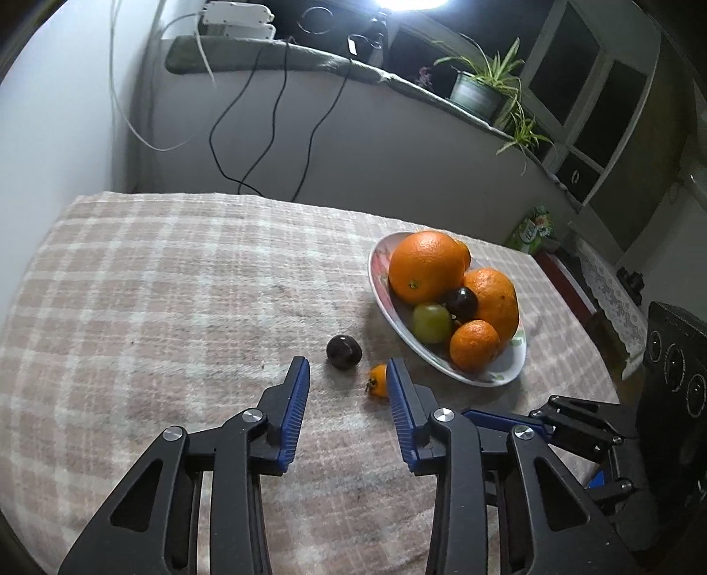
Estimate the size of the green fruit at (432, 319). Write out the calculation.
Actual size ≈ 3.0 cm
Opposite edges: (432, 303), (432, 343)
Apparent size = 343 − 303 = 40 px
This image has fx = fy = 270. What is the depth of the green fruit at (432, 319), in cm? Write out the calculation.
Depth = focal length × actual size ÷ apparent size = 270 × 3.0 ÷ 40 = 20.2 cm
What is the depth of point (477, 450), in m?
0.061
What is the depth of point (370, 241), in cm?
30.3
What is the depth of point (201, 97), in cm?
34.4
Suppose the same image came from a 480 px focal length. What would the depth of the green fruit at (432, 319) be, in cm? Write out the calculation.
Depth = focal length × actual size ÷ apparent size = 480 × 3.0 ÷ 40 = 36.0 cm
